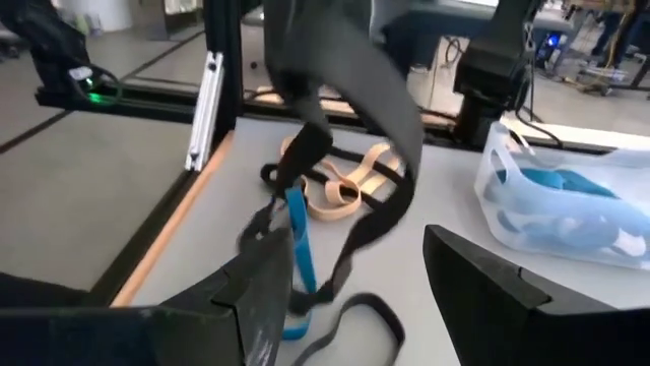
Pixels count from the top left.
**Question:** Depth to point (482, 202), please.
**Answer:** 0.386 m.

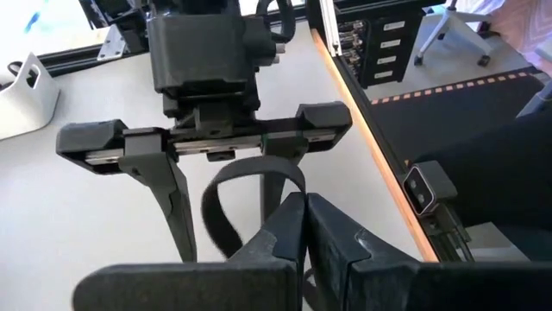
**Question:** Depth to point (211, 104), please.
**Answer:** 0.170 m.

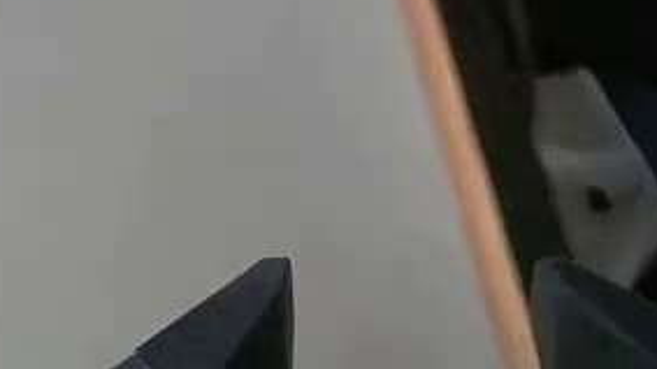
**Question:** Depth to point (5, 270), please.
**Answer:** 0.210 m.

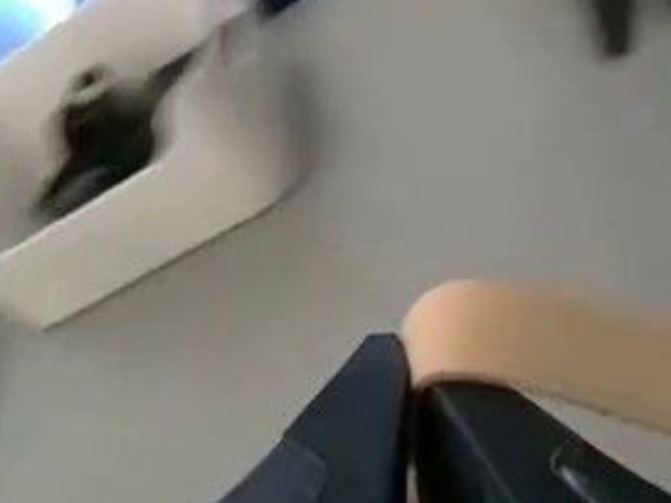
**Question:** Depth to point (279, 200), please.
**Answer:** 0.374 m.

